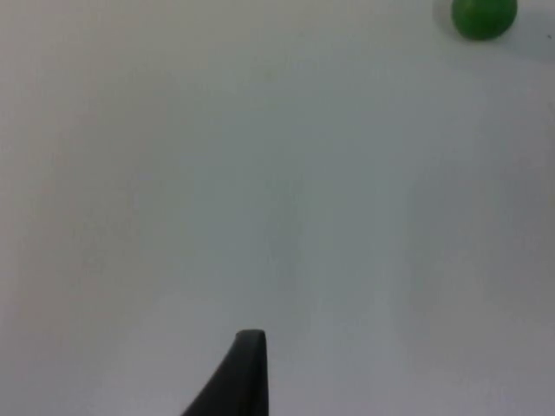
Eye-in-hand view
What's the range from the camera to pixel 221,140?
0.357 m
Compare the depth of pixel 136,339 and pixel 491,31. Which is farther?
Pixel 491,31
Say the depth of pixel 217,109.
0.363 m
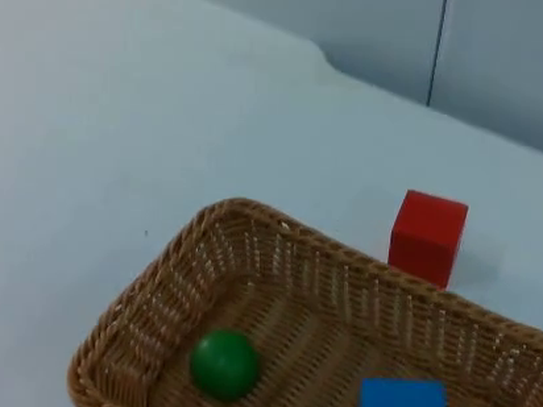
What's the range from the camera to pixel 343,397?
0.533 m
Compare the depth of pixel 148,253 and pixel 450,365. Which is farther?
Pixel 148,253
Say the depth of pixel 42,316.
0.591 m
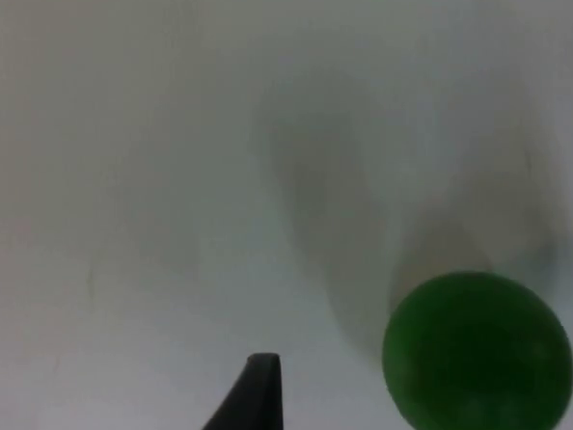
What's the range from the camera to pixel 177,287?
0.150 m
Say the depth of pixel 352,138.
0.148 m
